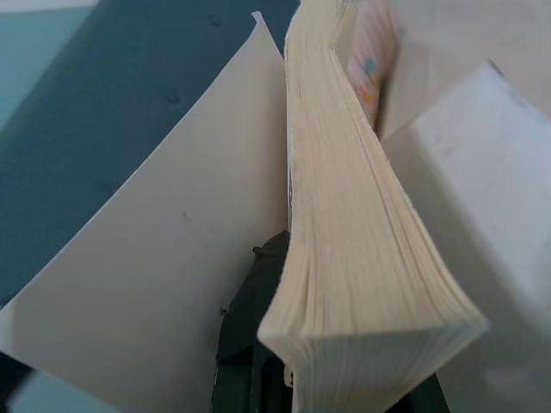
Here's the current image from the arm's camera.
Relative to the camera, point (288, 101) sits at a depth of 0.086 m.
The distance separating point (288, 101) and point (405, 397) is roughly 0.067 m.
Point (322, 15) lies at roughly 0.106 m from the camera.
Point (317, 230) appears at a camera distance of 0.062 m.
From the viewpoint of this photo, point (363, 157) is 0.069 m away.
